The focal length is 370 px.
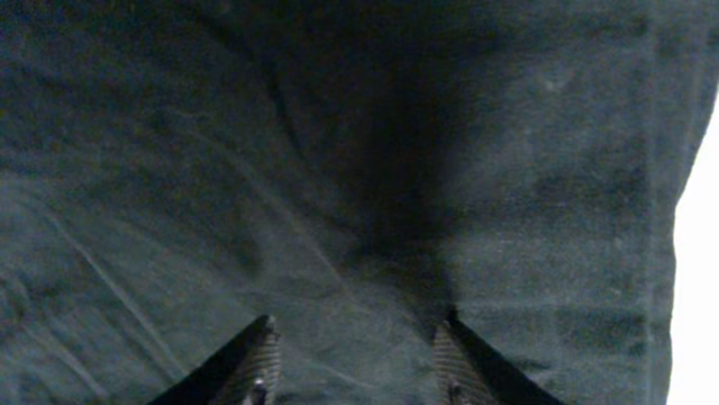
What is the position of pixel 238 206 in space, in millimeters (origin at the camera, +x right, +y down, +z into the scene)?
(-35, 2, 107)

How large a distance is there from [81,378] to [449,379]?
0.571ft

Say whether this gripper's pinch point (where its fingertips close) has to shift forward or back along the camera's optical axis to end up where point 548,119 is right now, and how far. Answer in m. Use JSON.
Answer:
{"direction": "back", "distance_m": 0.019}

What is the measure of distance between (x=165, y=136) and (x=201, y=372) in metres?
0.066

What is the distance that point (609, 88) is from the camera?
7.0 cm

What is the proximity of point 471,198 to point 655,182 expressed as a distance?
0.038 metres

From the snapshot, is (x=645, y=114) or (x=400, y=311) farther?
(x=400, y=311)

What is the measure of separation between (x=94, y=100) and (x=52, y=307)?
108 mm

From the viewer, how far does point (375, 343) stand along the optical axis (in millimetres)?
125

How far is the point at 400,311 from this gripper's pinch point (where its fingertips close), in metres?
0.024

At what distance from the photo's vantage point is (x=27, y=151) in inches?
4.61

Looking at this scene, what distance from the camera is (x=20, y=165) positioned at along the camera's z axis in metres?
0.121

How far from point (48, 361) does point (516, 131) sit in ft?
0.702

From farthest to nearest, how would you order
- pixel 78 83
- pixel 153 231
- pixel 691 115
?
pixel 153 231
pixel 78 83
pixel 691 115

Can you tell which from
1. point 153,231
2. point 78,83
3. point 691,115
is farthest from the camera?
point 153,231

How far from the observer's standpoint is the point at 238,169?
0.100 m

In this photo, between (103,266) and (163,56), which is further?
(103,266)

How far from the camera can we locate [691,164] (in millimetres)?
73

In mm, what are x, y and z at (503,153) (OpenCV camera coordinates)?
(33, -11, 81)

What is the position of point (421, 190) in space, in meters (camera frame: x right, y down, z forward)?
(0.016, -0.003, 0.090)

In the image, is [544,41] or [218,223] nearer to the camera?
[544,41]

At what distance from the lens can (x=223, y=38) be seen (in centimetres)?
8.2

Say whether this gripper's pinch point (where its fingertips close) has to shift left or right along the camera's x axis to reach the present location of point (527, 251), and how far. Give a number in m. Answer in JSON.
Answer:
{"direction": "right", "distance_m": 0.044}

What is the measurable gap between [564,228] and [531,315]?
0.096ft

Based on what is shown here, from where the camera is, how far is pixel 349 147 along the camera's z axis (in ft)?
0.291

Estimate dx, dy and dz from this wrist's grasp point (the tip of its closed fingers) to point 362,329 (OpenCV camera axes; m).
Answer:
(0.002, 0.008, 0.028)

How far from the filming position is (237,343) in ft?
0.246
